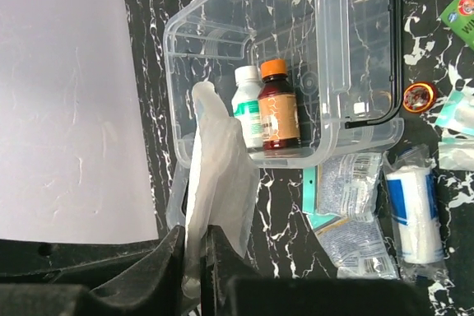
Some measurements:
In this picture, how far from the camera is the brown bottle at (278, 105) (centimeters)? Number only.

35.5

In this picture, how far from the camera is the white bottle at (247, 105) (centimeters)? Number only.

39.0

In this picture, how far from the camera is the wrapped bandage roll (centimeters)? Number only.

26.7

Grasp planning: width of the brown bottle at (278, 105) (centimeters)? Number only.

4.1

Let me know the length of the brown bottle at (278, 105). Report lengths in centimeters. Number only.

10.1

